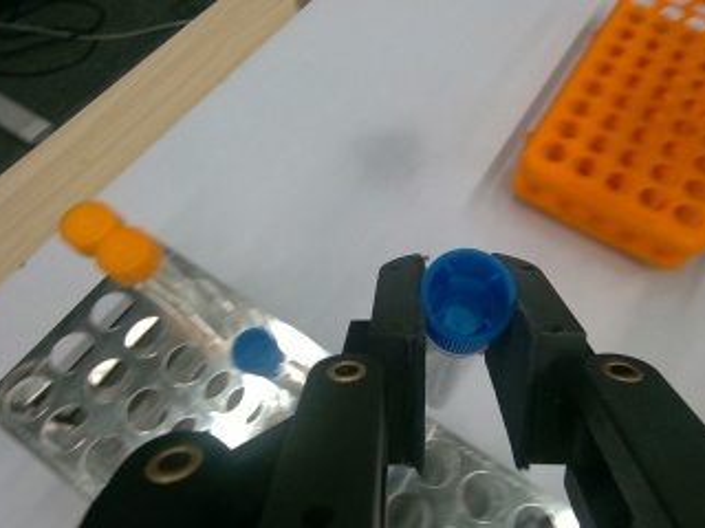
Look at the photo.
What's the actual width across the orange-capped tube seen at (91, 221)?
I'd estimate 20 mm.
